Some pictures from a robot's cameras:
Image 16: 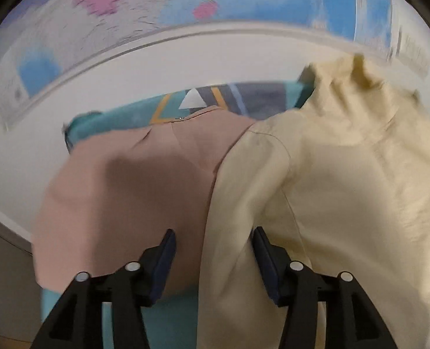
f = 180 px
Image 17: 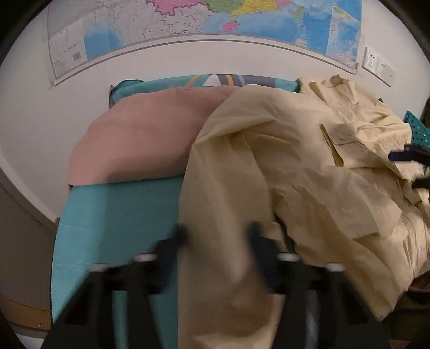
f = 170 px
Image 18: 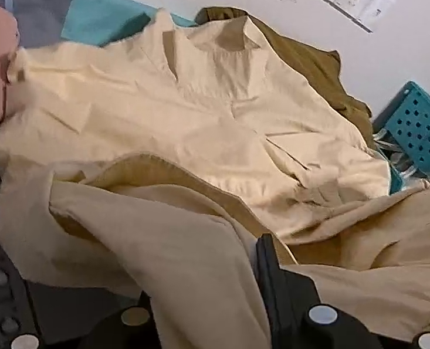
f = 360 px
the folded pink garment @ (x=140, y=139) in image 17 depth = 183 mm
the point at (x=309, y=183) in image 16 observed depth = 122 mm
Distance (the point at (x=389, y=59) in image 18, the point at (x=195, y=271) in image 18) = 866 mm
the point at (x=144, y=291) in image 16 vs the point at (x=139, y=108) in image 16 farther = The point at (x=139, y=108) in image 16
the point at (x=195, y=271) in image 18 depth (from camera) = 88 mm
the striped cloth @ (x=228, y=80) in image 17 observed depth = 336 mm
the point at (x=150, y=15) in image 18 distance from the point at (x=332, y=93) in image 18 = 341 mm
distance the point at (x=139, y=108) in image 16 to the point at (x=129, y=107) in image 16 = 18 mm
